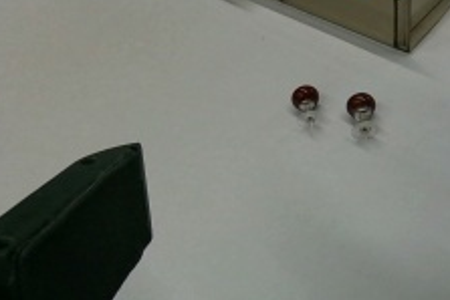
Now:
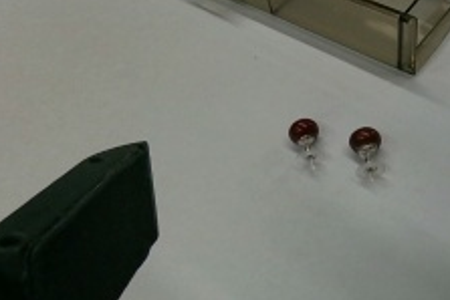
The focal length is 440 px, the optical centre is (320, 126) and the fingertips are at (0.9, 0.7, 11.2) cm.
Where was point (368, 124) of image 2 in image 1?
[364, 91]
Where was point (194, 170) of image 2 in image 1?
[203, 132]
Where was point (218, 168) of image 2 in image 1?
[225, 130]
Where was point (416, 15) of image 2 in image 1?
out of view
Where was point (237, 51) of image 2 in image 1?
[247, 32]
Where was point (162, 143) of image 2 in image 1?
[174, 112]
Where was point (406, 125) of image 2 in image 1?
[400, 95]
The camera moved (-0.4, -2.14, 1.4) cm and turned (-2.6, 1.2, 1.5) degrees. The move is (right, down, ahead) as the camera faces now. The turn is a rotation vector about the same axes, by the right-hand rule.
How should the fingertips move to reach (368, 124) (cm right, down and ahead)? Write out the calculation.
Match in image 1: (364, 91)
Lens distortion: small
Corrected for the turn = (364, 91) rotated by (2.6, -1.2, -1.5) degrees = (354, 70)
Disparity in y = 70 - 124 = -54 px
Pixels from centre = 70 - 126 = -56 px
Depth = (focal length × move down - pixels from centre × move ahead) / disparity = (440 × (-2.14) - (-56) × 1.4) / (-54) = (-941.6 - (-78.4)) / (-54) = -863.2 / (-54) = 16.0 cm
Right of the camera = (x - centre x) × depth / focal length = (368 - 320) × 16.0 / 440 = 1.7 cm
Down from the camera = (y - centre y) × depth / focal length = (124 - 126) × 16.0 / 440 = -0.1 cm
Offset = (right, down, depth) - fingertips = (1.7, -0.1, 16.0) - (0.9, 0.7, 11.2) = (0.8, -0.8, 4.8) cm
Between the fingers? no
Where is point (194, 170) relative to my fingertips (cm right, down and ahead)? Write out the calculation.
Match in image 1: (203, 132)
Lens distortion: small
Corrected for the turn = (203, 132) rotated by (2.6, -1.2, -1.5) degrees = (193, 115)
Disparity in y = 115 - 170 = -55 px
Pixels from centre = 115 - 126 = -11 px
Depth = (focal length × move down - pixels from centre × move ahead) / disparity = (440 × (-2.14) - (-11) × 1.4) / (-55) = (-941.6 - (-15.4)) / (-55) = -926.2 / (-55) = 16.8 cm
Right of the camera = (x - centre x) × depth / focal length = (194 - 320) × 16.8 / 440 = -4.8 cm
Down from the camera = (y - centre y) × depth / focal length = (170 - 126) × 16.8 / 440 = 1.7 cm
Offset = (right, down, depth) - fingertips = (-4.8, 1.7, 16.8) - (0.9, 0.7, 11.2) = (-5.7, 1.0, 5.6) cm
Between the fingers? no
